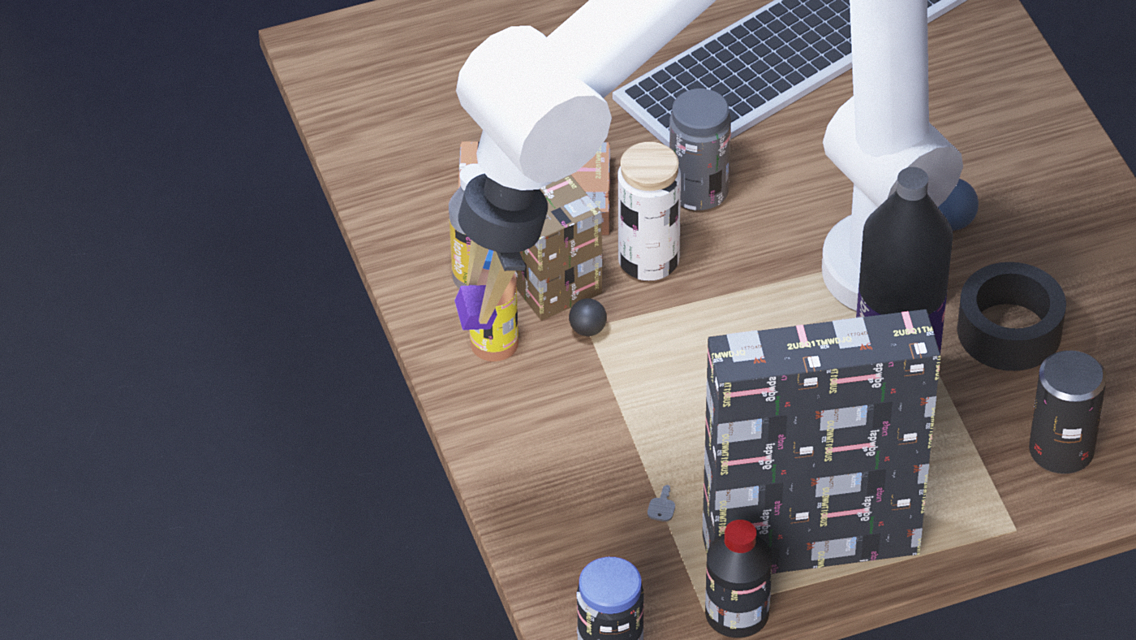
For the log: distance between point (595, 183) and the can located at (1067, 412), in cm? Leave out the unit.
60
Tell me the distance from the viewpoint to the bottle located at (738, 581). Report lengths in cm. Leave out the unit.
324
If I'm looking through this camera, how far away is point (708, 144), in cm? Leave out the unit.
360
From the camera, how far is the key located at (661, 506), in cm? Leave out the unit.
341
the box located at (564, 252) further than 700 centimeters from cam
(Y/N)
N
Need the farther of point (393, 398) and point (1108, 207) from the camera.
point (393, 398)
